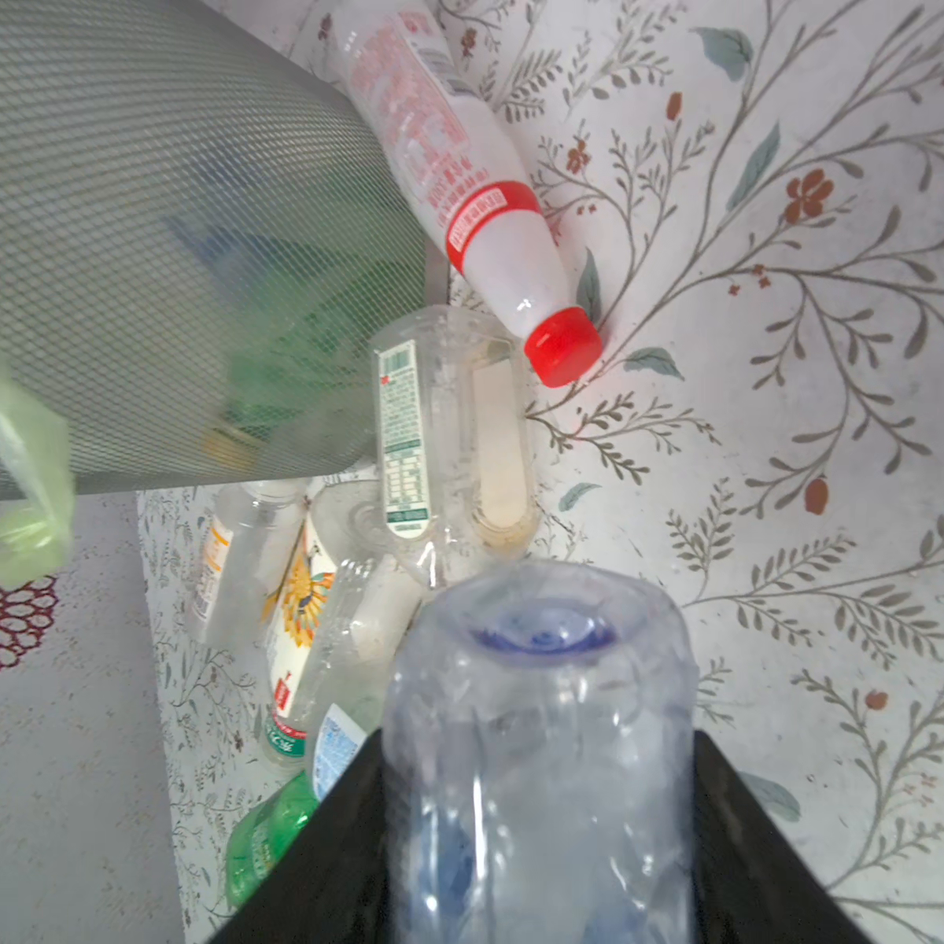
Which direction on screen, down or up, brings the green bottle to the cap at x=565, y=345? up
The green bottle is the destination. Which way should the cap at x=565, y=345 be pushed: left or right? left
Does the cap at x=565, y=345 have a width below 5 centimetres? yes
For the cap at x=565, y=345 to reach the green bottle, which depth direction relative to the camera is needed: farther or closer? farther
